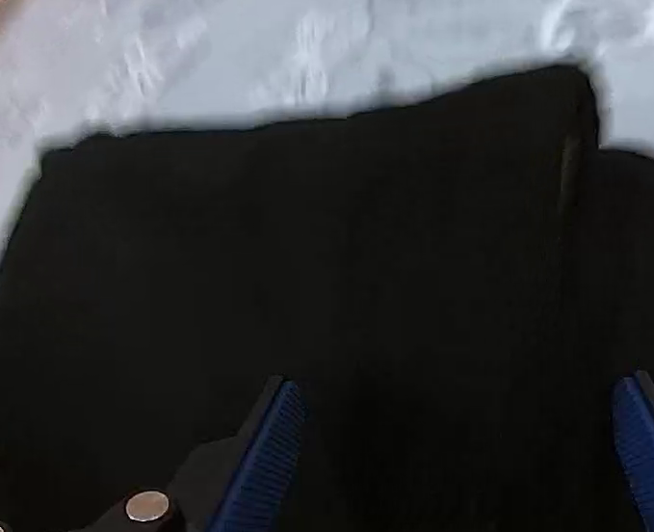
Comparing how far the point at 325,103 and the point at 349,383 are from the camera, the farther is the point at 325,103.
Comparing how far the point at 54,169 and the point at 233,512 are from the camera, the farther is the point at 54,169.
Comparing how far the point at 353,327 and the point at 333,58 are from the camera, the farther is the point at 333,58.
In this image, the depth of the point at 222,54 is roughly 36 cm.
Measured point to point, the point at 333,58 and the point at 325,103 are 3 cm apart.
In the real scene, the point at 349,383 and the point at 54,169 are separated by 22 cm, point to point.
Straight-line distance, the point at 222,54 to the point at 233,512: 32 cm.
